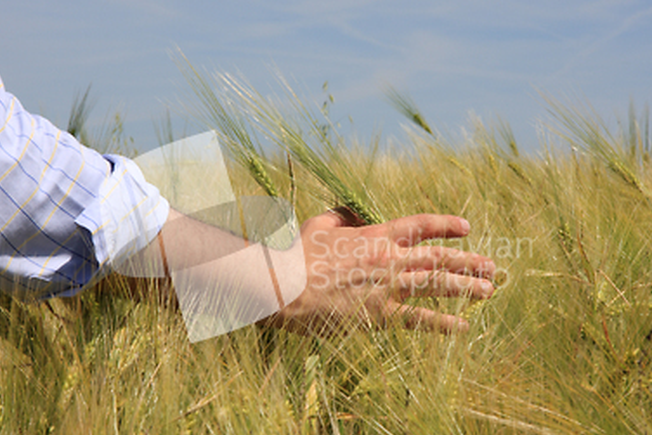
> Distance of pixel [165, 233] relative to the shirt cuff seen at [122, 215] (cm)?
~5.3 cm
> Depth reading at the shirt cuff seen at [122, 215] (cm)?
~59.1 cm
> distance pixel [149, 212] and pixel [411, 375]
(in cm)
~27.6 cm
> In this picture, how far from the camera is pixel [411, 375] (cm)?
~57.5 cm
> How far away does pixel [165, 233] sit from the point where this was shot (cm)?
~63.3 cm
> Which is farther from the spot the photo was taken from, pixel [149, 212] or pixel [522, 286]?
Pixel [522, 286]
